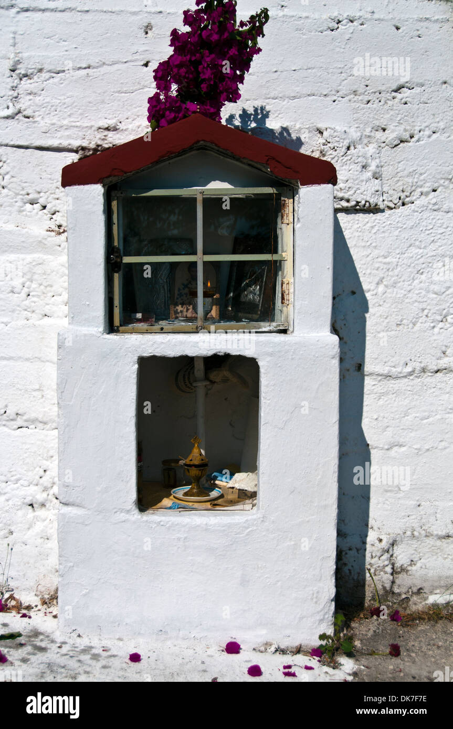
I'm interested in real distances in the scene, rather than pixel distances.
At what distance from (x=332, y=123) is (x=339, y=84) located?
23 centimetres

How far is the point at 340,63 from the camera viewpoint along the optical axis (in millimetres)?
3768

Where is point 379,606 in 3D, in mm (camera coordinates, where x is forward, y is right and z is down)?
(3730, 887, 1401)

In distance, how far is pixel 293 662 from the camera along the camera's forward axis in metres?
3.11

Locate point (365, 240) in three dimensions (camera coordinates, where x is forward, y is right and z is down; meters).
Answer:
(3.73, 0.80, -0.71)

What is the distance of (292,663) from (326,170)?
2394 mm

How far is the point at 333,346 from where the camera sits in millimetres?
3172

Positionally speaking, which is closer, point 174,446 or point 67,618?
point 67,618

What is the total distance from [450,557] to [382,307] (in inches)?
60.0

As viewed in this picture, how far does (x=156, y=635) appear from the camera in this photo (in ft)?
10.5

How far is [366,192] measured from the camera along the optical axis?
3727 mm

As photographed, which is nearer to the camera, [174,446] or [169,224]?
[169,224]

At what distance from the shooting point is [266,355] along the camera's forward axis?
3162 millimetres

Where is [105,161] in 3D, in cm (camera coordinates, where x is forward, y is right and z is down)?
(312, -59, -99)

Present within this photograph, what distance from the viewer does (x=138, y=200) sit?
333 centimetres

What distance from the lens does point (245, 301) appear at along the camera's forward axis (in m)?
3.41

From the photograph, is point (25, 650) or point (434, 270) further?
point (434, 270)

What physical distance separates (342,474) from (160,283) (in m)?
1.53

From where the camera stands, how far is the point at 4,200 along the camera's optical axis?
3.70 metres

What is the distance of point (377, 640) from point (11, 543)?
6.95 ft

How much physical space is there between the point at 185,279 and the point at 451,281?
5.16 feet
